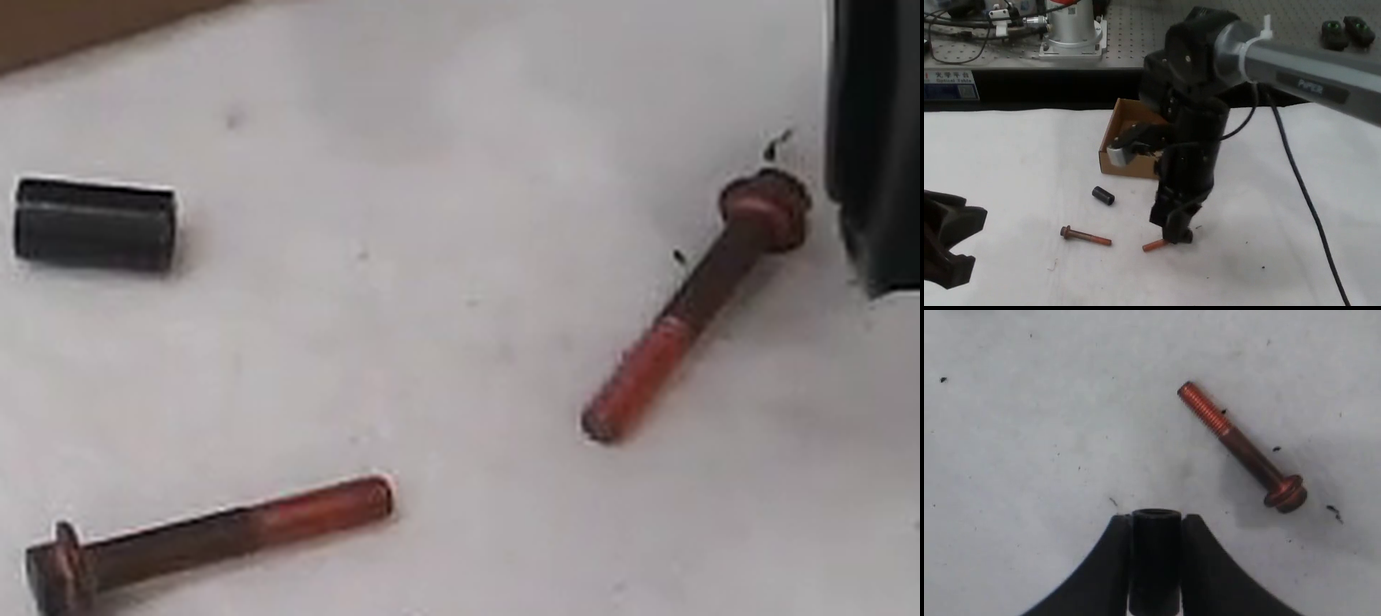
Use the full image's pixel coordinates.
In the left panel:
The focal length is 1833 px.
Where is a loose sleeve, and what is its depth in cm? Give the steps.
Position in the image: (98, 222)
Edges: (12, 219), (175, 236)
Span in the image = √((175 − 12)² + (236 − 219)²) = 164 px
Physical span ≈ 3.5 cm
Depth = focal length × physical span / span in the image = 1833 × 3.5 / 164 = 39.1 cm
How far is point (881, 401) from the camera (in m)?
0.384
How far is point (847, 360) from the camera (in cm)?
38.9
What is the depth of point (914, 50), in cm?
25.3
